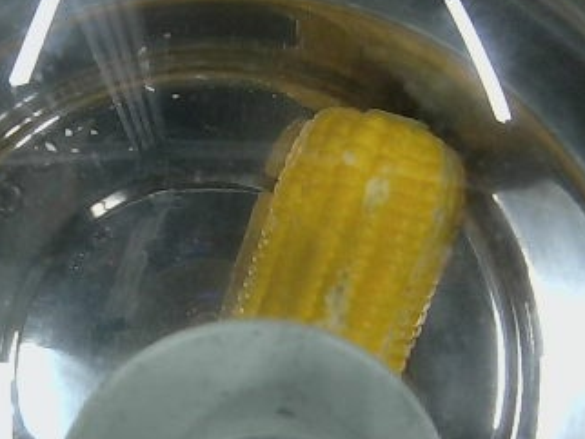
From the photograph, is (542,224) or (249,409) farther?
(542,224)

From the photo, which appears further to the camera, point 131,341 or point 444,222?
point 131,341

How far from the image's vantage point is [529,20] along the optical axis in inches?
7.48

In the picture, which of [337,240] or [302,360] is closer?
[302,360]

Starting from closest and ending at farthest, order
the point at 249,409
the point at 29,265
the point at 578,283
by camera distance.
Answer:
the point at 249,409 < the point at 578,283 < the point at 29,265

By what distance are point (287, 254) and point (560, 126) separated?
77mm

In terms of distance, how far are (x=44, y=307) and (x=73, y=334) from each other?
13 mm

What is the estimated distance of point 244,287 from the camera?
0.822 ft

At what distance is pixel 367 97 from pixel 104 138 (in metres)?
0.077

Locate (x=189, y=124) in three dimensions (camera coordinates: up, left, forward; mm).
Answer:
(29, 31, 254)

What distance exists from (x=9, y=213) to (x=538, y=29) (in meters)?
0.149

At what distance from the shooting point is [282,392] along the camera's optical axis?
144 millimetres

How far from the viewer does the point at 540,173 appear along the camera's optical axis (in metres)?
0.217

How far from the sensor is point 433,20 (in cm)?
19.4

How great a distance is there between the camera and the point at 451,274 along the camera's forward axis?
263mm

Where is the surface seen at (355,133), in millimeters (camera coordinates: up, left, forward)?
(23, -17, 234)

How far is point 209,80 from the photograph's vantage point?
239 mm

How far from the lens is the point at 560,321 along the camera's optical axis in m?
0.235

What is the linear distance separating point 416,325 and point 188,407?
0.116 metres

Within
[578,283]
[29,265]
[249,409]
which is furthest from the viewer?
[29,265]

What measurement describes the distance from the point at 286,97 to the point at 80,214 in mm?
73

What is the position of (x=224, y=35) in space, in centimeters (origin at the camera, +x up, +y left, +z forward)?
(4.6, 1.7, 21.5)

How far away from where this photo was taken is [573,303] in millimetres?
229
